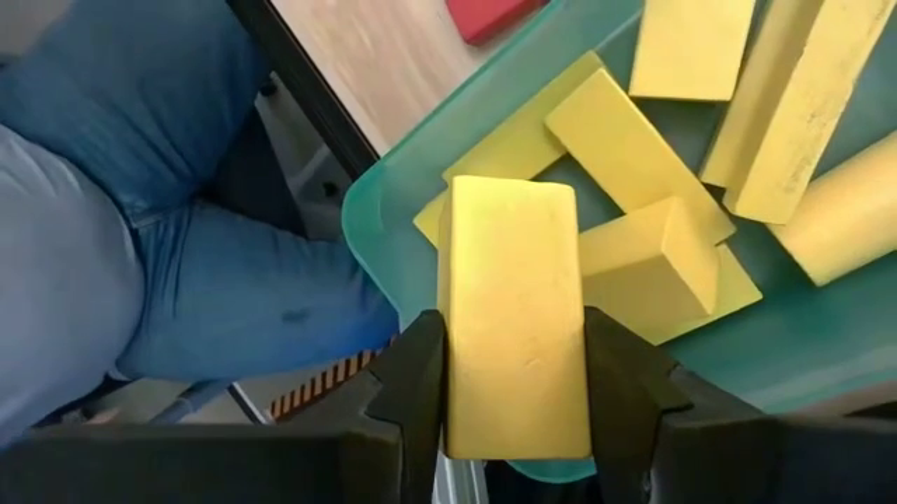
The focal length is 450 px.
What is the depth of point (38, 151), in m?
0.550
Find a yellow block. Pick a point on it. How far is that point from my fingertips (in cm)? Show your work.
Where the fingertips would meet: pixel (503, 332), depth ≈ 10.9 cm
Yellow block: pixel (509, 298), depth ≈ 9.5 cm
Ahead = object depth - fingertip depth = 9.5 - 10.9 = -1.4 cm
Right of the fingertips ≈ 0.0 cm
Down from the fingertips ≈ -0.9 cm
Distance = √(ahead² + right² + down²) = √((-1.4)² + 0.0² + (-0.9)²) = 1.7 cm
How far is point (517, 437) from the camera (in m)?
0.088
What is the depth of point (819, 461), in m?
0.038
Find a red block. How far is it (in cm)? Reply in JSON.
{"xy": [474, 25], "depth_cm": 17.9}
